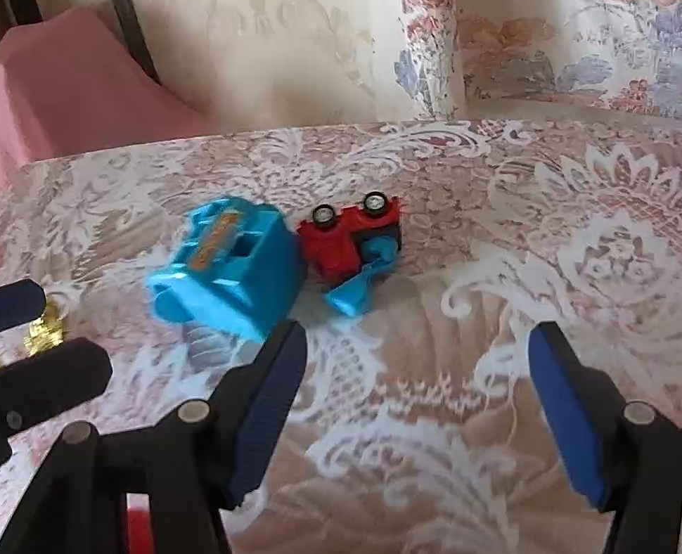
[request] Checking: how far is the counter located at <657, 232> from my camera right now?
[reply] I'd estimate 19.8 cm.
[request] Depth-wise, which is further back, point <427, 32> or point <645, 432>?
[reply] Point <427, 32>, by depth.
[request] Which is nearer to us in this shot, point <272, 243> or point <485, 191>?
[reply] Point <272, 243> is closest.
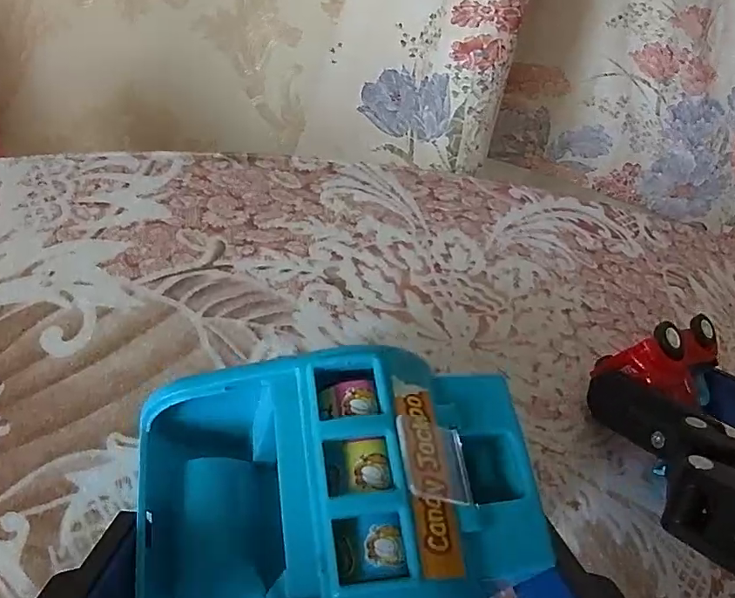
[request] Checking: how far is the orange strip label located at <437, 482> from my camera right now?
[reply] I'd estimate 8.8 cm.
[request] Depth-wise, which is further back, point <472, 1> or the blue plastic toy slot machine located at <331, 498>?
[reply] Point <472, 1>, by depth.
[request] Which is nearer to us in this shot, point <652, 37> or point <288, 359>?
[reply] Point <288, 359> is closest.
